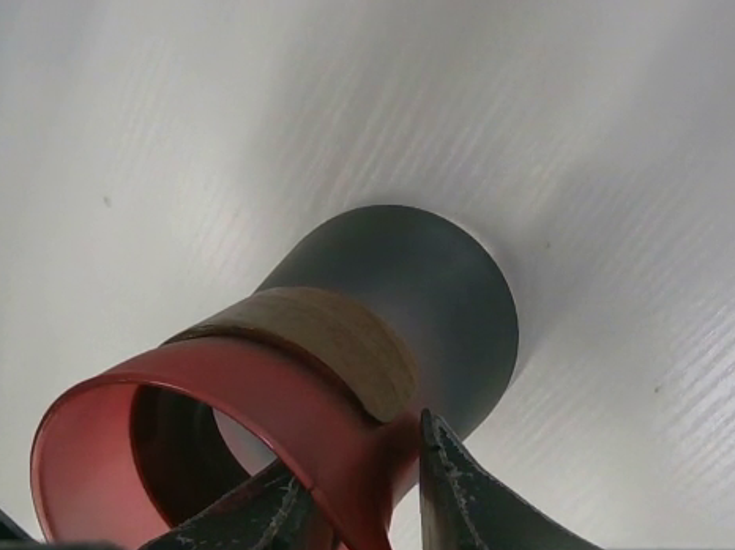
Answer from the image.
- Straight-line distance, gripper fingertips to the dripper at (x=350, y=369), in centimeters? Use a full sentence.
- The gap from the gripper tips to the dripper at (x=350, y=369) is around 2.9 centimeters.
